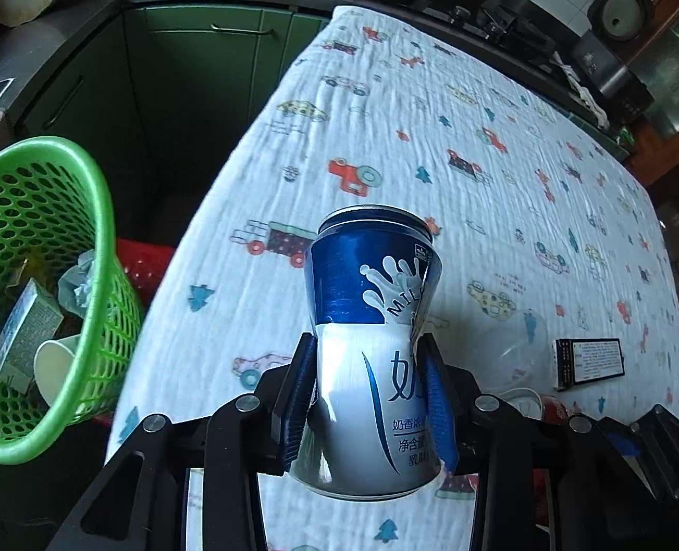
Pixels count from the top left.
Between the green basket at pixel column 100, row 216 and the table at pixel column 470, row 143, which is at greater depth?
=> the table
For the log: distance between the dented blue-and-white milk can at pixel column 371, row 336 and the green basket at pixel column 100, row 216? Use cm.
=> ~19.8 centimetres
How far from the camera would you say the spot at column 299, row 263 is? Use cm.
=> ~21.4 centimetres
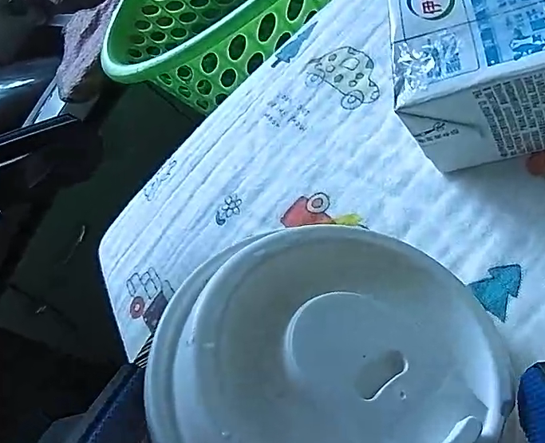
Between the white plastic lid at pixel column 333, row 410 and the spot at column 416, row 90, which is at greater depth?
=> the spot at column 416, row 90
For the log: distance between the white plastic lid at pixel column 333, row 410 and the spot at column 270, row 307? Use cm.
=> ~2.6 centimetres
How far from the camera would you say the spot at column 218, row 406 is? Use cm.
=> ~8.8 centimetres
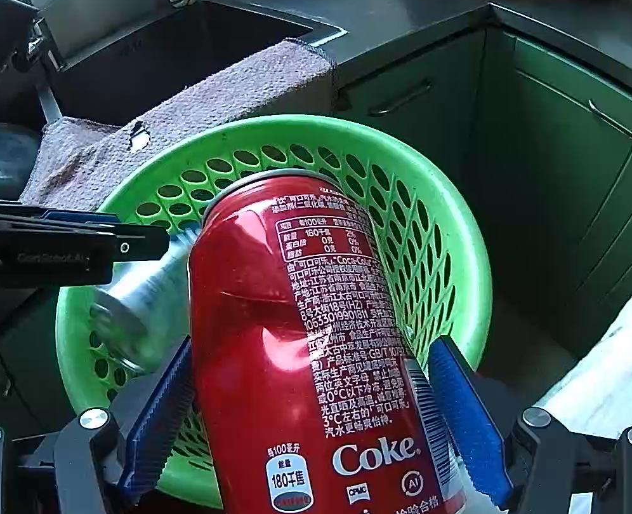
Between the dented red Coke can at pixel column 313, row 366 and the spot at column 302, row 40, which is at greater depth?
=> the spot at column 302, row 40
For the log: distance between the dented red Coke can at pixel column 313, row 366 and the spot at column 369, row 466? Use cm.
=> ~2.6 centimetres
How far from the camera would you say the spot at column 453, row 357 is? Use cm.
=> ~9.6 centimetres
